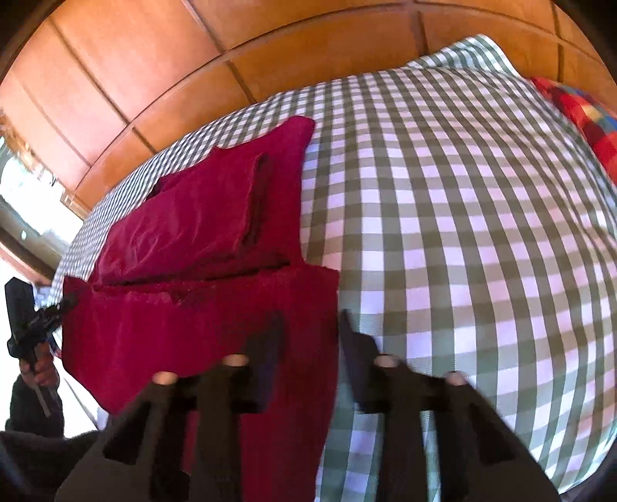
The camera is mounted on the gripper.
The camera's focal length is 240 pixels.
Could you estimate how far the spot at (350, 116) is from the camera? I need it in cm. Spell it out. Twenty-nine centimetres
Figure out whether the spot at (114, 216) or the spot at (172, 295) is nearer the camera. The spot at (172, 295)
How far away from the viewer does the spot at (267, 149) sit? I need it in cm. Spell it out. Twenty-eight centimetres
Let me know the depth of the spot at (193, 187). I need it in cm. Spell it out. Twenty-eight centimetres
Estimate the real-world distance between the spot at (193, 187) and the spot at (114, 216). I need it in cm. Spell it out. Forty-three centimetres
